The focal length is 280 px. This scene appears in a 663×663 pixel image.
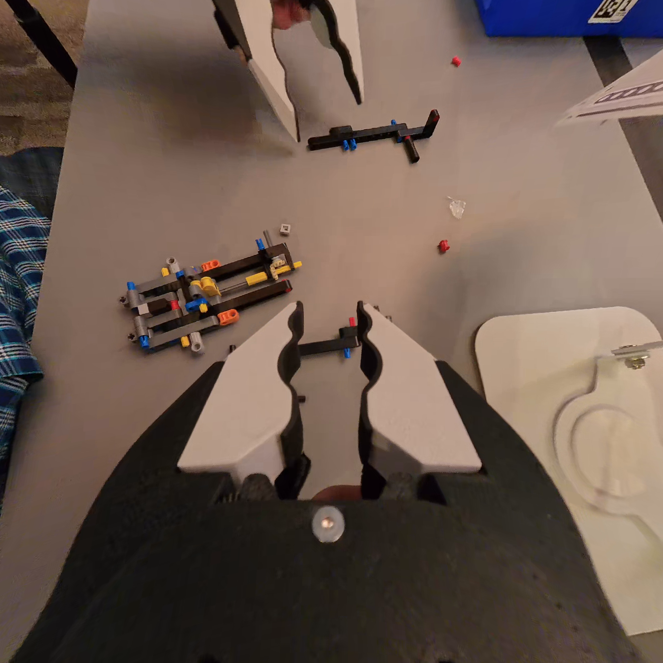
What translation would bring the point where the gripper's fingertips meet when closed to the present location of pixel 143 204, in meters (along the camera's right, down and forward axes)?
(-0.169, -0.099, 0.097)

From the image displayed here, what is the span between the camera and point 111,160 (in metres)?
0.259

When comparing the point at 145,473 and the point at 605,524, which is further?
the point at 605,524

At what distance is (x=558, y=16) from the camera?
31.4 cm

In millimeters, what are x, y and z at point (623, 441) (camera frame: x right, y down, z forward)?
(220, 83, 210)

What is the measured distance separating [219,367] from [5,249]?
0.923ft

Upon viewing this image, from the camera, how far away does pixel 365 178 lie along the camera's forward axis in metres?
0.272

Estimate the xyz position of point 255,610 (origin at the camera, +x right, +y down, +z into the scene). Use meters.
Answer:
(-0.011, 0.040, 0.040)

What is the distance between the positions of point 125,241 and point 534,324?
1.179ft

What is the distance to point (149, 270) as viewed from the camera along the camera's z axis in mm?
235

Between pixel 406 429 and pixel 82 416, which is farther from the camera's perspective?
pixel 82 416

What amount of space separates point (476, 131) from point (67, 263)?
1.341ft

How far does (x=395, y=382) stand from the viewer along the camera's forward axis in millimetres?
85

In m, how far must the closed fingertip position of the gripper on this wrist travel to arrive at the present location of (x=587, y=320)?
0.241

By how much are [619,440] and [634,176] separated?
0.905 ft

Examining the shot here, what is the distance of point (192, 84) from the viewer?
287 mm

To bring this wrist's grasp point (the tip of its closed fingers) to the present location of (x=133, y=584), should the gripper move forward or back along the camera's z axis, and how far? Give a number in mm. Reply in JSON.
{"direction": "back", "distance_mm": 110}

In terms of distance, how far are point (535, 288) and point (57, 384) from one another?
40.0 centimetres

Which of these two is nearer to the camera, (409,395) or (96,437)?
(409,395)

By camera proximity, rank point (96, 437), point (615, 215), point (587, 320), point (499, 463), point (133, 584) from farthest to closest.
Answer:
point (615, 215) > point (587, 320) > point (96, 437) > point (499, 463) > point (133, 584)

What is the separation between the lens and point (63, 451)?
19.7 cm

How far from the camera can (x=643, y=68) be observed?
14.5 cm

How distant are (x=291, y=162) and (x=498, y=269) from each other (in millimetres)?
220

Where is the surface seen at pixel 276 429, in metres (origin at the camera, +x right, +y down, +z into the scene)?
(-0.014, 0.025, 0.070)

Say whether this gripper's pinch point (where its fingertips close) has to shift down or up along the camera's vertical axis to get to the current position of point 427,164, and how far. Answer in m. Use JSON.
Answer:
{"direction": "up", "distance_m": 0.153}

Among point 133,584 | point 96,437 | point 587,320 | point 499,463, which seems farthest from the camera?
point 587,320

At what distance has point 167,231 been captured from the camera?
24.5 cm
